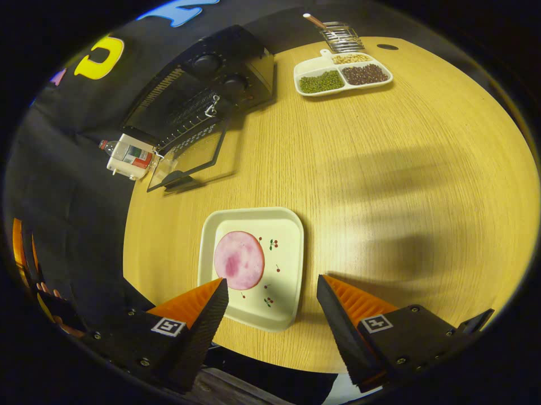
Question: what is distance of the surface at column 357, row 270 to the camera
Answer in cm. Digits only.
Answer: 13.9

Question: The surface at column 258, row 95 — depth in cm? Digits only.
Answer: 24.4

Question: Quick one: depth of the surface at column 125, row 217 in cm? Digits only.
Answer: 73.1

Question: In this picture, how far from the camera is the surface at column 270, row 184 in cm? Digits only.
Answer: 22.1

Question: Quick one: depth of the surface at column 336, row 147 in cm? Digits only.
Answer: 18.7

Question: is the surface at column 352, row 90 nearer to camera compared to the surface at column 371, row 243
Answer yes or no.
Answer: no

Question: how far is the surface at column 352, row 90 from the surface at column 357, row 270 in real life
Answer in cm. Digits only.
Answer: 26.5

